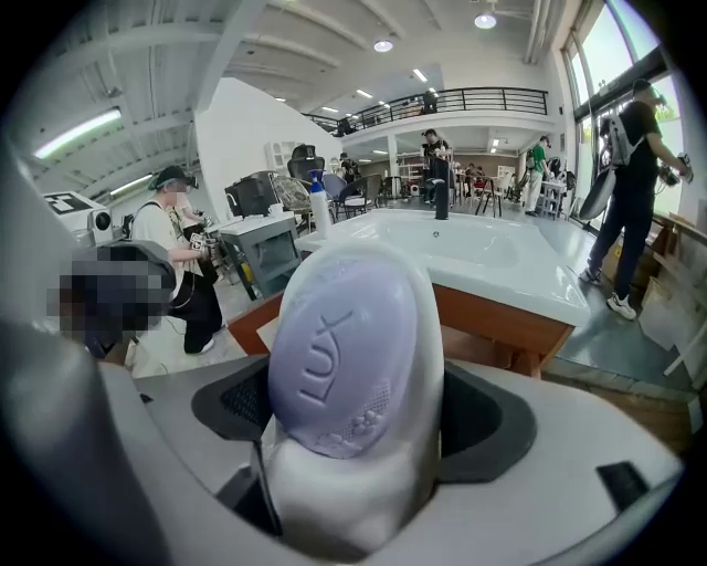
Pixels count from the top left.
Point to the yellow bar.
no yellow bar in this image
quick q: point (259, 144) farther from cam than point (495, 247)?
yes
Compare point (201, 221) with point (313, 366): which one is closer to the camera?
point (313, 366)
Where in the image do you see the purple soap bar, and how far from the camera (in centimetres)?
(343, 365), 5.9 centimeters
